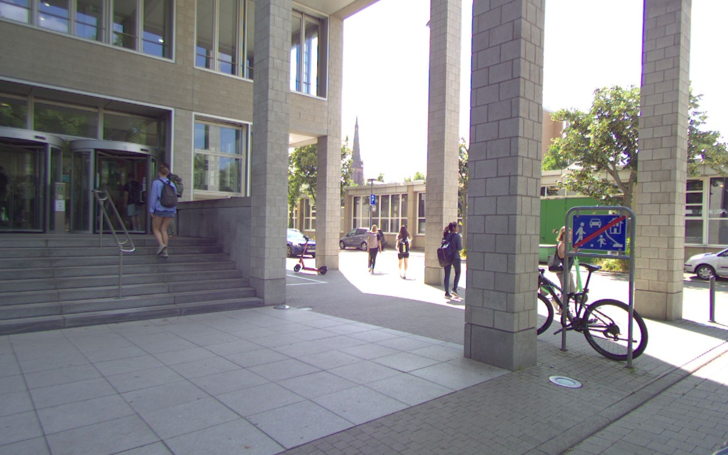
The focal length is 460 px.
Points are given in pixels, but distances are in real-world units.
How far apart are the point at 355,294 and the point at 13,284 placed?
617 cm

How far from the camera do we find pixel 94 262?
838 centimetres

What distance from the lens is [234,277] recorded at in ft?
31.1

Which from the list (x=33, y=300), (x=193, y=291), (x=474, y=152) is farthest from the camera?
(x=193, y=291)

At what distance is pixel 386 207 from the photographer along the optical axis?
122 feet

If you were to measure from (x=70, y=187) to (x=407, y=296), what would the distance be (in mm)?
9544

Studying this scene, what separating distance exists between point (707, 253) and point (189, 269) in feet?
61.7

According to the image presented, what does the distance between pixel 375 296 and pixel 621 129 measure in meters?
16.4

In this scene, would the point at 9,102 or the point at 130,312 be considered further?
the point at 9,102

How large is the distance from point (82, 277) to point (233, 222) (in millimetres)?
3083

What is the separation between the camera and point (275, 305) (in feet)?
29.6

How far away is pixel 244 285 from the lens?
9.31 m

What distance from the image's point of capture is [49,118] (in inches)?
606

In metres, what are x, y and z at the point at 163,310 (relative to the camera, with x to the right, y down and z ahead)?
(-3.37, 1.33, 7.63)

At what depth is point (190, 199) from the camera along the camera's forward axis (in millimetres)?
13302

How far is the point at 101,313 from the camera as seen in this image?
281 inches

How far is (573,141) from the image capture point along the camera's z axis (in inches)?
813

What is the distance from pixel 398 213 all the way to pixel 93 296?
2984 centimetres

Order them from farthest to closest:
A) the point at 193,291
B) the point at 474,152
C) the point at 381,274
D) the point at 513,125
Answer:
1. the point at 381,274
2. the point at 193,291
3. the point at 474,152
4. the point at 513,125

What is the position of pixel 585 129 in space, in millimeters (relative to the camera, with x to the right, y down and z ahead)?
(10526, -4467, 21866)

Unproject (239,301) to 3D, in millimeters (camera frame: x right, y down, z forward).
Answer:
(-2325, 1346, 8542)

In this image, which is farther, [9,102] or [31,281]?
[9,102]

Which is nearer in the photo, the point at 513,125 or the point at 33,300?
the point at 513,125
